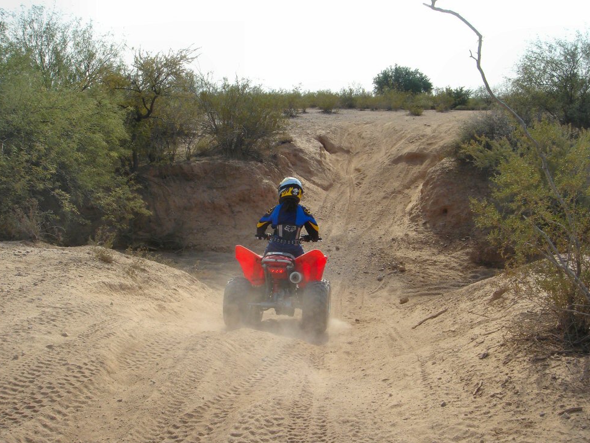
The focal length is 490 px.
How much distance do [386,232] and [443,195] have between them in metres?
1.91

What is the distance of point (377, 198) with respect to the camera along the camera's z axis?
1625 cm

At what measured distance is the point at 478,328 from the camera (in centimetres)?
594

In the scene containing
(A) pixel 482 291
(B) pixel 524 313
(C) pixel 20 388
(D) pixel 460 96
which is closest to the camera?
(C) pixel 20 388

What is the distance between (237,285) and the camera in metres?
7.15

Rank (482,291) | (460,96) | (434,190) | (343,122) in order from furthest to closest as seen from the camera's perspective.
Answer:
(460,96), (343,122), (434,190), (482,291)

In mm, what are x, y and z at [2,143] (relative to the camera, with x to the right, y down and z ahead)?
(-5557, -1474, 9278)

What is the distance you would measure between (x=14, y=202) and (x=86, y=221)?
1.76 m

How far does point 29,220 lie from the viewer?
8.68m

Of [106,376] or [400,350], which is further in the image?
[400,350]

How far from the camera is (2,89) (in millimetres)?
9863

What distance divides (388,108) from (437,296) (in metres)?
19.6

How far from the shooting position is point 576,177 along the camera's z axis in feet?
18.0

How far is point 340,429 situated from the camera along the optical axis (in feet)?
12.7

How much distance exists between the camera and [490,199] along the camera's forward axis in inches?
469

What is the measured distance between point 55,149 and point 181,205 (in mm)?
4841

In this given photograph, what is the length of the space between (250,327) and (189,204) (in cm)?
823

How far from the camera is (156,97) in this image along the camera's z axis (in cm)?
1498

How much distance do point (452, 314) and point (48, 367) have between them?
5.42 metres

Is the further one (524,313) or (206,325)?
(206,325)

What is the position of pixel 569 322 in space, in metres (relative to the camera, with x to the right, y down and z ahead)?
(2.55, 0.93, 4.54)

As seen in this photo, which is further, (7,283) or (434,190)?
(434,190)

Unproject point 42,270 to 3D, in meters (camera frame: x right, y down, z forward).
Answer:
(-3.63, 0.70, 7.00)
